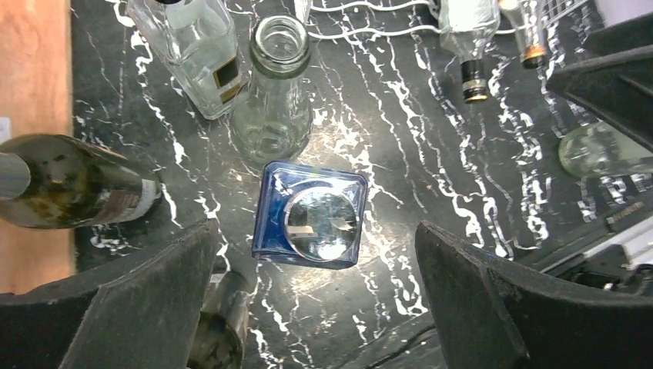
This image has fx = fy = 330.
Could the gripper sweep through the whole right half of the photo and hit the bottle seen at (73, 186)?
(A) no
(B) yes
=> A
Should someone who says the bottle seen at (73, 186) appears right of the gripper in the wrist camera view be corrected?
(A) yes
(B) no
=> A
